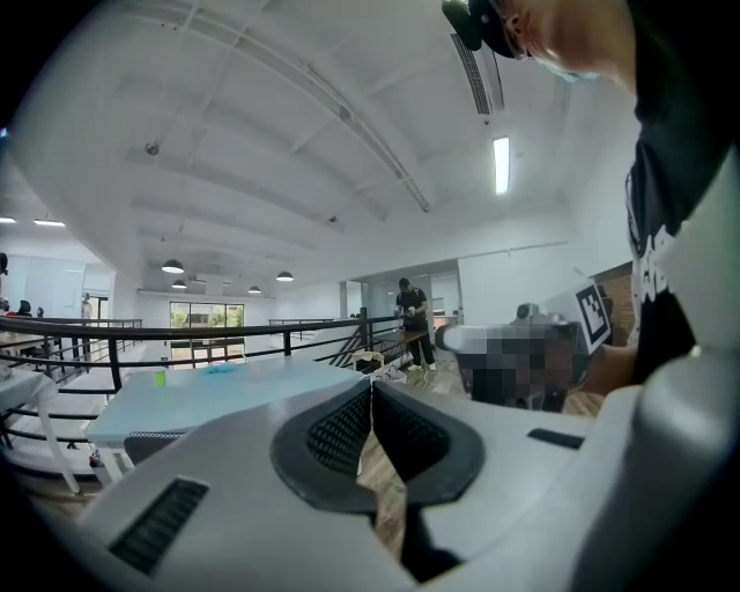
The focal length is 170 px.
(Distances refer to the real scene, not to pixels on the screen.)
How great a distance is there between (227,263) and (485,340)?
27.724ft

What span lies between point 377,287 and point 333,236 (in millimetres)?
2579

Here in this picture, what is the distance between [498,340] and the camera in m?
0.124

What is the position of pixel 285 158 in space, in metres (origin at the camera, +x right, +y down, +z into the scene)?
(-1.407, -2.260, 2.308)

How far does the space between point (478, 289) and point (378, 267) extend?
103.22 inches

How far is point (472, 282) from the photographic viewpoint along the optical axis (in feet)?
11.479

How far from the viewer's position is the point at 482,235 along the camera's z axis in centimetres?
332.6

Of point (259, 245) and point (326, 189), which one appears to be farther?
point (259, 245)

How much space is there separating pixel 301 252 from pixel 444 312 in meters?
5.812

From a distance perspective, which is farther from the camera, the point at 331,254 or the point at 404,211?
the point at 331,254

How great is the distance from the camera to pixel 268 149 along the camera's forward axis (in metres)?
2.054

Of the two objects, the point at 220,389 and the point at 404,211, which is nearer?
the point at 220,389

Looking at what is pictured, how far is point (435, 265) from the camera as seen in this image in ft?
14.093

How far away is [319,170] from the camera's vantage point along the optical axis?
2790mm

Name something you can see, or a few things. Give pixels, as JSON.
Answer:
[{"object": "table", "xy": [207, 391]}]

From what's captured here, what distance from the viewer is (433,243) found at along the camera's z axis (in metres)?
3.988

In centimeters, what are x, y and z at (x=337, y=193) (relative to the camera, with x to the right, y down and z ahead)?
(-76.6, -235.7, 369.9)

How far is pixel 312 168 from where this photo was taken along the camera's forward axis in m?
2.682
